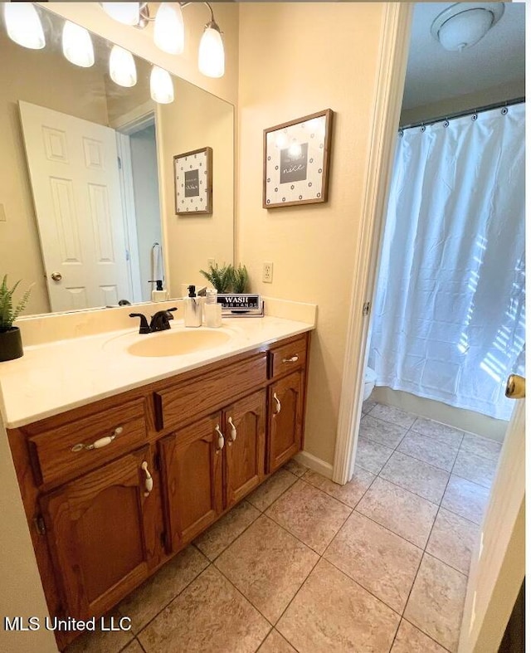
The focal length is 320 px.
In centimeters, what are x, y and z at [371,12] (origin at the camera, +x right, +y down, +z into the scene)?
(40, -118, 120)

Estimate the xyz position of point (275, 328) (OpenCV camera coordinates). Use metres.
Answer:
(0.04, 0.01, 1.46)

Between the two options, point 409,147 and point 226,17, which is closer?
point 226,17

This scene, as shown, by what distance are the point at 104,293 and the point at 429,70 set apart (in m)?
2.23

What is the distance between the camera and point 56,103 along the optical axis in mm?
1126

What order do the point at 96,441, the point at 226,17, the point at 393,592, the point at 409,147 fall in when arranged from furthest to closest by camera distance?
the point at 409,147
the point at 226,17
the point at 393,592
the point at 96,441

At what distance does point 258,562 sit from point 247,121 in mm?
2037

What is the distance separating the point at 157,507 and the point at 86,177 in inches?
48.5

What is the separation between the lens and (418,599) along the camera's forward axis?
1.14 metres

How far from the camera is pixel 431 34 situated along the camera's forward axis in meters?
1.61

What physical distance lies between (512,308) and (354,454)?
1.24 metres

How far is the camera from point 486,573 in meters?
0.86

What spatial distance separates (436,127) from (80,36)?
1884 mm

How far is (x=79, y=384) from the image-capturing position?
34.5 inches

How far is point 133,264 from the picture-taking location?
55.8 inches

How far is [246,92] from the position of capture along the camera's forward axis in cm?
162

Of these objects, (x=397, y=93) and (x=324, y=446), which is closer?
(x=397, y=93)

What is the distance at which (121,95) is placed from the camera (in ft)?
4.13

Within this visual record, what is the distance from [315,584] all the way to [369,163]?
64.2 inches

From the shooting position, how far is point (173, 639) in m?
1.02

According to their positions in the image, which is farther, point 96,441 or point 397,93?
point 397,93

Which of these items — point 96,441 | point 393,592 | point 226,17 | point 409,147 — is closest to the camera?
point 96,441

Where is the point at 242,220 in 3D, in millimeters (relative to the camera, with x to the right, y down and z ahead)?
(-127, -593, 1771)
